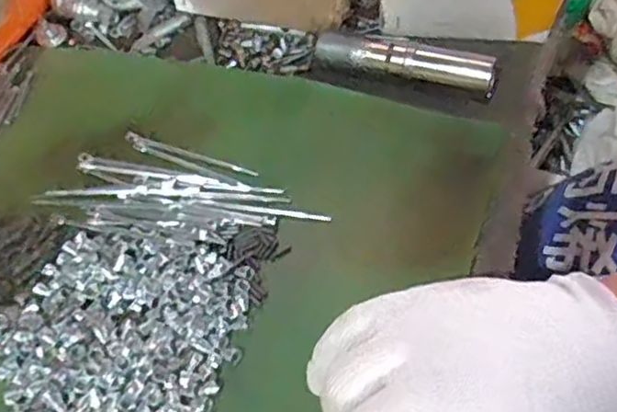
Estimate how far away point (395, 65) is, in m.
0.431
